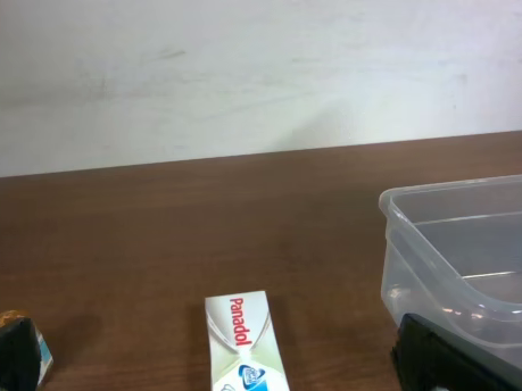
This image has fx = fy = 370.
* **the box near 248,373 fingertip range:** 0.16m
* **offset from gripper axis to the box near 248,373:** 0.02m to the right, 0.13m down
